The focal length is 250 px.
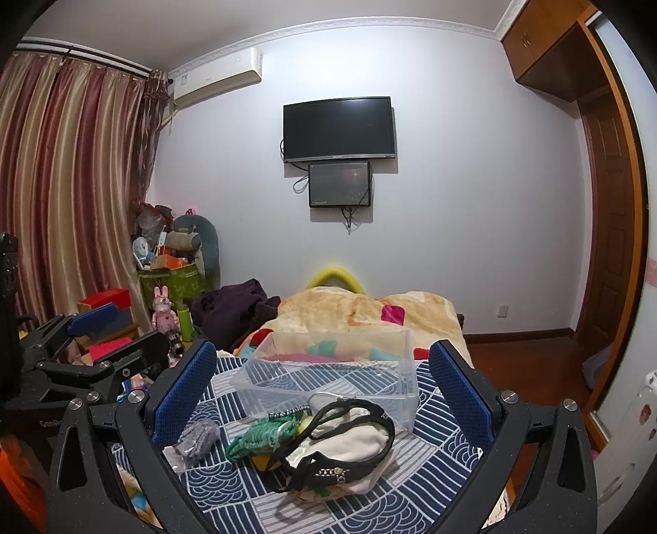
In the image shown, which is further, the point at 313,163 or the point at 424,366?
the point at 313,163

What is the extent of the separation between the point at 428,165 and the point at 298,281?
117.6cm

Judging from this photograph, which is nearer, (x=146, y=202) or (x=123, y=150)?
(x=123, y=150)

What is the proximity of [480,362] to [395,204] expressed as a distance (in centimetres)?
118.6

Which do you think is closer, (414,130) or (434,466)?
(434,466)

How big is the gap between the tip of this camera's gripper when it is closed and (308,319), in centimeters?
75.6

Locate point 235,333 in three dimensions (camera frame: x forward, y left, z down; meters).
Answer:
(0.817, 0.293, 0.206)

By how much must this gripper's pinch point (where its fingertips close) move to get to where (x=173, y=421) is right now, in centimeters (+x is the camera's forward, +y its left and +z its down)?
(-6.1, 5.4, 1.6)

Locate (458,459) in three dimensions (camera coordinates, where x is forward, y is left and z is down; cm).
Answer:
(20.3, -16.0, 21.6)

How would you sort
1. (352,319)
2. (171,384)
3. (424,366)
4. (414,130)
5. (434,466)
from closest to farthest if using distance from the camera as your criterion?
(171,384) < (434,466) < (424,366) < (352,319) < (414,130)

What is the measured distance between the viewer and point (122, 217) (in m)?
1.434

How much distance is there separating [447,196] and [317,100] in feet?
3.556

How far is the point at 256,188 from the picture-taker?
5.507 ft

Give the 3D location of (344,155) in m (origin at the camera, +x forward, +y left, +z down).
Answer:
(1.438, -0.141, -0.725)

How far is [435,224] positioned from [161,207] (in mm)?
2045

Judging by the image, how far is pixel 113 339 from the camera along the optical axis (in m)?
0.861

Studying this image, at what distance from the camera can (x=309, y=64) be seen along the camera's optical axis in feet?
4.517

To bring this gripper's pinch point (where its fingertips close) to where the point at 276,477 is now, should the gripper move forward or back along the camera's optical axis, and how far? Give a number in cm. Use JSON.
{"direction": "forward", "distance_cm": 9.4}

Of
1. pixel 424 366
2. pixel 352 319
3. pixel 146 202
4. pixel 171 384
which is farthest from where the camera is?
pixel 146 202

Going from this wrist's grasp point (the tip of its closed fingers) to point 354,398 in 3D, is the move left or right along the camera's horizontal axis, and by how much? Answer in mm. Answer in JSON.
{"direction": "right", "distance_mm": 37}

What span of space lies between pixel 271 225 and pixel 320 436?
5.290 feet

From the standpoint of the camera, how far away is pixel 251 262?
1.812 metres

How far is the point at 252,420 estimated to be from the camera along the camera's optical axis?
327 millimetres

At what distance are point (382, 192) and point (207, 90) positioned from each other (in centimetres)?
162.8

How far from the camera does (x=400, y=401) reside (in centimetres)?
25.8

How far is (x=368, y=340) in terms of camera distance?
41.8cm

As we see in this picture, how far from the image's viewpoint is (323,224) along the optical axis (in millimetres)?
1642
